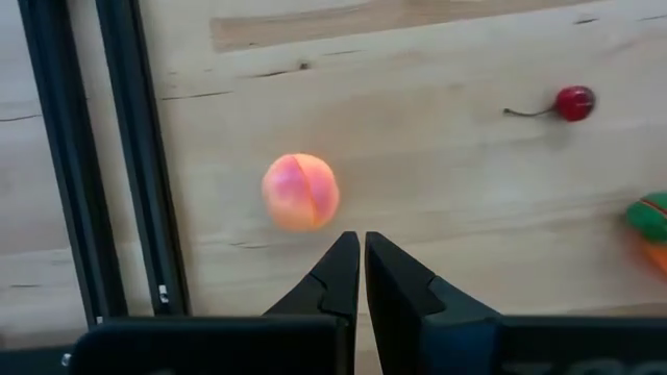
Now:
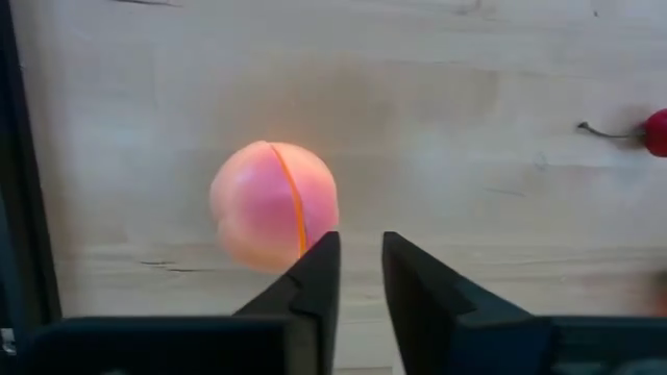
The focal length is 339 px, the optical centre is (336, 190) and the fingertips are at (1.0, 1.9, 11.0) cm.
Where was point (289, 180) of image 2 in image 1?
[304, 177]
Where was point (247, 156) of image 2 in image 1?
[278, 165]
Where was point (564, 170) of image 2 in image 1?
[504, 145]
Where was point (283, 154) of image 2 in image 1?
[299, 161]
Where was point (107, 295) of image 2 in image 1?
[212, 267]
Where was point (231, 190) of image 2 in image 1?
[271, 187]
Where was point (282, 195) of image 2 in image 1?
[301, 187]
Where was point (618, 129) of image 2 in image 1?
[538, 108]
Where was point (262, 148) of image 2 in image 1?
[286, 159]
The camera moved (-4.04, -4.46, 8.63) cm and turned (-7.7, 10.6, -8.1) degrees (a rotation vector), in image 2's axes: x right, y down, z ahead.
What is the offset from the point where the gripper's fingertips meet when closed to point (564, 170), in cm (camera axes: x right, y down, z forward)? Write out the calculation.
In image 1: (504, 145)
Lens distortion: small
Without the rotation = (504, 145) rotated by (7.7, -10.6, 8.1) degrees = (442, 121)
Disparity in x = 442 - 564 = -122 px
Pixels from centre = 442 - 336 = 106 px
Depth = (focal length × move right - pixels from centre × move ahead) / disparity = (339 × (-4.04) - 106 × 8.63) / (-122) = (-1369.56 - 914.78) / (-122) = -2284.34 / (-122) = 18.7 cm
Right of the camera ≈ 12.8 cm
Down from the camera ≈ -1.1 cm
From the fingertips = (right, down, depth) - fingertips = (12.8, -1.1, 18.7) - (1.0, 1.9, 11.0) = (11.8, -3.0, 7.7) cm
Is that point where the fingertips would close? no
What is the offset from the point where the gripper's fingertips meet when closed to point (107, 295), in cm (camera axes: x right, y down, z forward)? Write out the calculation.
In image 1: (212, 267)
Lens distortion: small
Without the rotation = (212, 267) rotated by (7.7, -10.6, 8.1) degrees = (131, 201)
Disparity in y = 201 - 295 = -94 px
Pixels from centre = 201 - 190 = 11 px
Depth = (focal length × move down - pixels from centre × move ahead) / disparity = (339 × (-4.46) - 11 × 8.63) / (-94) = (-1511.94 - 94.93) / (-94) = -1606.87 / (-94) = 17.1 cm
Right of the camera = (x - centre x) × depth / focal length = (107 - 336) × 17.1 / 339 = -11.6 cm
Down from the camera = (y - centre y) × depth / focal length = (295 - 190) × 17.1 / 339 = 5.3 cm
From the fingertips = (right, down, depth) - fingertips = (-11.6, 5.3, 17.1) - (1.0, 1.9, 11.0) = (-12.6, 3.4, 6.1) cm
Is that point where the fingertips would close? no
